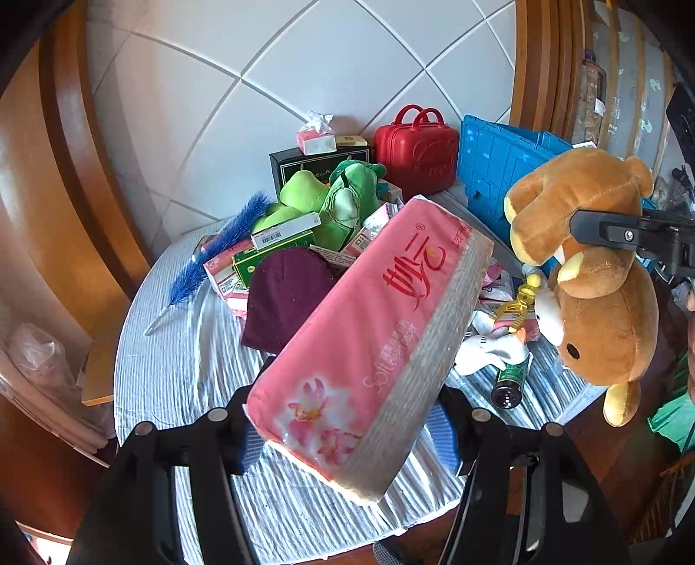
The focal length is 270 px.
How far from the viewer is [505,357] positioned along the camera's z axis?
0.335 m

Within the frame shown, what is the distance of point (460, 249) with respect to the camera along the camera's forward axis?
0.322 ft

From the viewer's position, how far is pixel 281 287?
0.408 metres

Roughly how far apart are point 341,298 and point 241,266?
41.1 cm

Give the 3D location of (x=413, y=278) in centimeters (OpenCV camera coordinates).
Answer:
(2.3, -0.6, 9.0)

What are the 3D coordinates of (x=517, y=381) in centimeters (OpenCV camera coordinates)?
(24.5, 12.5, 31.1)

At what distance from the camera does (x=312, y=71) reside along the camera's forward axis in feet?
1.830

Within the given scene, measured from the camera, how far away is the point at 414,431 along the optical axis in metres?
0.073

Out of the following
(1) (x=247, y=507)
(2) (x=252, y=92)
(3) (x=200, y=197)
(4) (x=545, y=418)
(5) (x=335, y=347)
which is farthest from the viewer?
(3) (x=200, y=197)

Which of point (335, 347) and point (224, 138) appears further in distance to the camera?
point (224, 138)

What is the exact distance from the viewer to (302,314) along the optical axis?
0.398 metres

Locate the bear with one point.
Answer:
(600, 278)

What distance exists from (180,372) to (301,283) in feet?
0.975

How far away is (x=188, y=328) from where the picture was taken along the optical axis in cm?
48.8

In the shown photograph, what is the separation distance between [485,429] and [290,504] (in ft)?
1.128

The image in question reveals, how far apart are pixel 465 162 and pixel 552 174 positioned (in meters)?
0.604

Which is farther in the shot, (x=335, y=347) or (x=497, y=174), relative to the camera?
(x=497, y=174)

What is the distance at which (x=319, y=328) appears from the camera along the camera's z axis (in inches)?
3.13

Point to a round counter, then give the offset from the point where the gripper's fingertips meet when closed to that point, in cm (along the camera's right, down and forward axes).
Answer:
(183, 374), offset (-30.5, 11.4, 28.5)
